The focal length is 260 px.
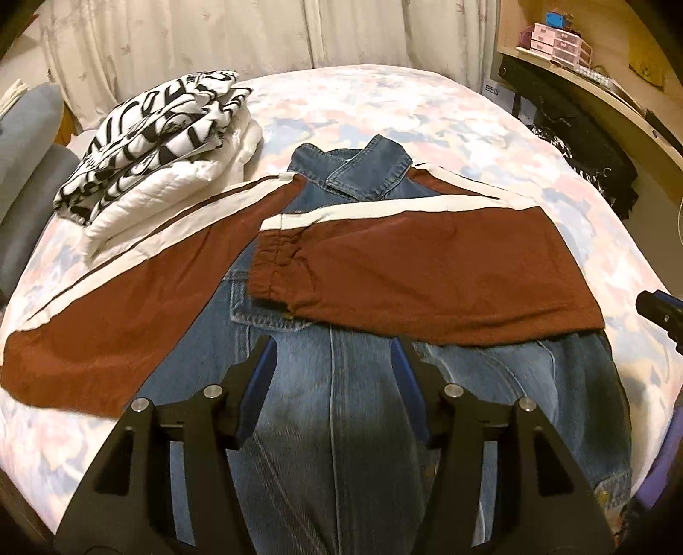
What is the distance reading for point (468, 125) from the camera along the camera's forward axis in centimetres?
53.5

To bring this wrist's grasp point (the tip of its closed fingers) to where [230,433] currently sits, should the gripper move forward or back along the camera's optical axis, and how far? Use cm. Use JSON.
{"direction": "back", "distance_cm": 7.0}

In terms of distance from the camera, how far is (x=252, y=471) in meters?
0.148

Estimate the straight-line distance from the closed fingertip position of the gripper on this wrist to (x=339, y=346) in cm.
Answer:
9.1

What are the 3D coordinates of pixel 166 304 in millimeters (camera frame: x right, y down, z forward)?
(-185, 34, 244)

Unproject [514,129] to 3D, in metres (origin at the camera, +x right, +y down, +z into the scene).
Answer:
(0.508, -0.410, 0.545)

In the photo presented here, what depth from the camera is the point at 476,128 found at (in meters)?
0.529

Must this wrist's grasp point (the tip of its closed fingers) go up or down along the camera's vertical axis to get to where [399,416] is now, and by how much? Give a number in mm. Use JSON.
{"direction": "down", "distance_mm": 75}

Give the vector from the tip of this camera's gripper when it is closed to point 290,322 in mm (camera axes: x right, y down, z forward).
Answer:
(-41, 11, 102)

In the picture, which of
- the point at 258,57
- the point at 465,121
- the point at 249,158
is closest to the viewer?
the point at 249,158

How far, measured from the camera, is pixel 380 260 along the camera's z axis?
264 millimetres

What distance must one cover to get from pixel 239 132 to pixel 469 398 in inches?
17.74

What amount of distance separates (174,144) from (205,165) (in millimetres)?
52

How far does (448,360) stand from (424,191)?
24.1 centimetres

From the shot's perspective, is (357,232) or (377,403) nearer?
(377,403)

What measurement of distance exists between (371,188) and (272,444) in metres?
0.319

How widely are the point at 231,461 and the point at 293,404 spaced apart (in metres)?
0.071

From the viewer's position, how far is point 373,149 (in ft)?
1.300

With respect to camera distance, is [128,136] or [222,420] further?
[128,136]

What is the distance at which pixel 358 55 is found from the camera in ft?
3.219

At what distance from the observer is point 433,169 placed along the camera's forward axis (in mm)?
389

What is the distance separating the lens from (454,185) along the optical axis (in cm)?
36.3

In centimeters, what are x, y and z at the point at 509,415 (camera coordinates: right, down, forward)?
(5.7, 4.7, 6.4)

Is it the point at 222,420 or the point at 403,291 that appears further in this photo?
the point at 403,291

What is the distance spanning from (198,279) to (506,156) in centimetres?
60.6

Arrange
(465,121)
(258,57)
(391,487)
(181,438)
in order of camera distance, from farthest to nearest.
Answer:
(258,57) → (465,121) → (391,487) → (181,438)

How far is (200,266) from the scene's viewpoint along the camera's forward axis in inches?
10.79
